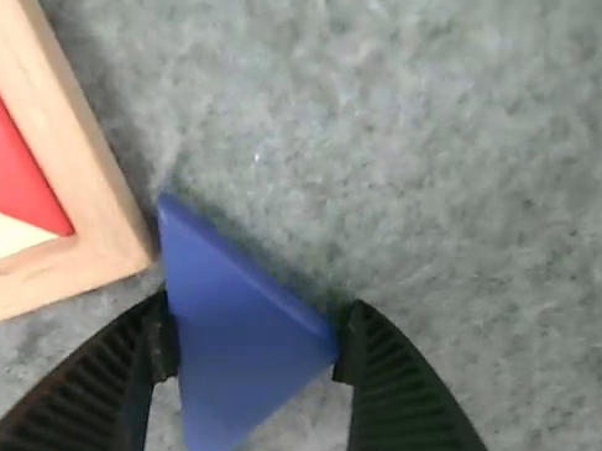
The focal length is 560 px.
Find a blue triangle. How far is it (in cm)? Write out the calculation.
Pixel: (254, 344)
Edge pixels: (179, 335), (323, 318)
Size in the image = √((323 - 179)² + (335 - 318)²) = 145 px
True size ≈ 2.9 cm
Depth = focal length × true size / size in the image = 560 × 2.9 / 145 = 11.2 cm
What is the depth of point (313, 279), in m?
0.118
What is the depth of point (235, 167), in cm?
10.7
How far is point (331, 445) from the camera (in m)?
0.136
